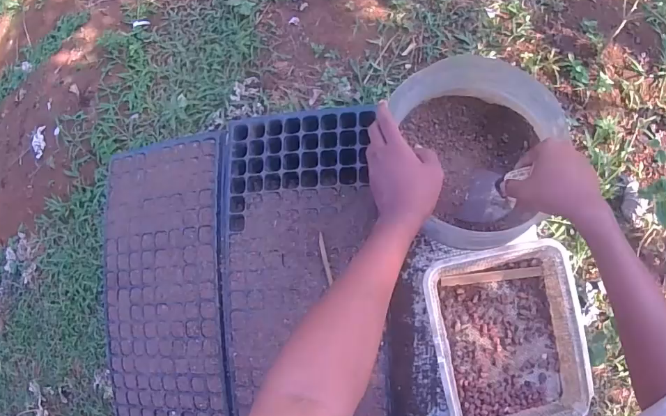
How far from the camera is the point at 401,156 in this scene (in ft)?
1.57

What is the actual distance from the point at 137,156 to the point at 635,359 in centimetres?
84.6

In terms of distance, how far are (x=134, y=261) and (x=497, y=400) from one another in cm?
68.2

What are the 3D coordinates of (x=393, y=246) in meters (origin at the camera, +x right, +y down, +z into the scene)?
(0.059, 0.038, 0.413)

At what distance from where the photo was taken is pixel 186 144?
2.498 ft

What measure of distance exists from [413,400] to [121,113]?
1634mm

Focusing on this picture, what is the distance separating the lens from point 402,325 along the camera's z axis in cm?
65.4

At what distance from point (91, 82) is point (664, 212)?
6.810 feet

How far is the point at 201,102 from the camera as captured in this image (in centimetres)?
163.0

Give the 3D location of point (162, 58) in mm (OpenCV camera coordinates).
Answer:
(-772, -680, 1722)

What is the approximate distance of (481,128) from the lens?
65.9 cm

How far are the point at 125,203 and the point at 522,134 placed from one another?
0.72 meters

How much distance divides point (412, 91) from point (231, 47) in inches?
51.03

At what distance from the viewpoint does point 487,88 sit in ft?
1.81

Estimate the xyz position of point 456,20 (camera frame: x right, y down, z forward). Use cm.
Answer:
(42.5, -72.0, 145.5)

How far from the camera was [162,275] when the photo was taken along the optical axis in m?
0.72

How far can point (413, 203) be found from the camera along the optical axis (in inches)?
17.74

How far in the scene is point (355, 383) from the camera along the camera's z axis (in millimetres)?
307
